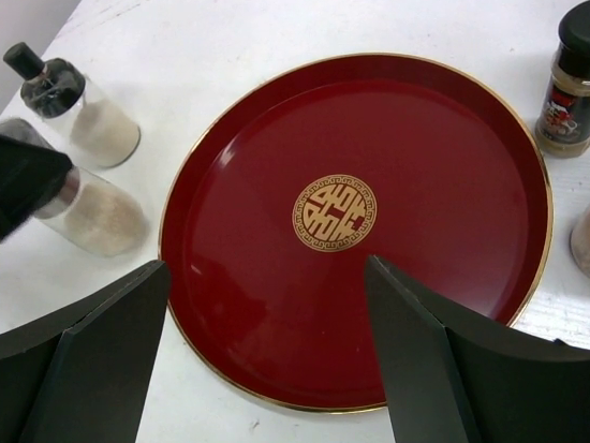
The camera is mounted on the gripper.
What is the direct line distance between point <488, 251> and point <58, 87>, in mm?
389 mm
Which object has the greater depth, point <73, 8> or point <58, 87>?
Point <73, 8>
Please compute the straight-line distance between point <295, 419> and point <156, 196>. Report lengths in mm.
253 mm
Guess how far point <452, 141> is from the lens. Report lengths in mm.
341 mm
